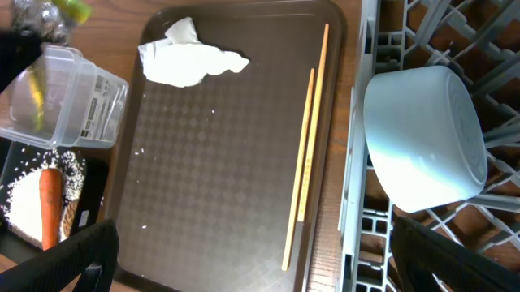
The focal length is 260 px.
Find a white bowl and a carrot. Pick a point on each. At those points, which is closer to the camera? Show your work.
White bowl: pixel (425, 139), depth ≈ 16.8 cm
Carrot: pixel (51, 175), depth ≈ 41.9 cm
Compare the depths: 16.8 < 41.9
Closer: white bowl
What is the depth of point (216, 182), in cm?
34.7
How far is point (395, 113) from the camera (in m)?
0.180
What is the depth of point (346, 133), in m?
0.301
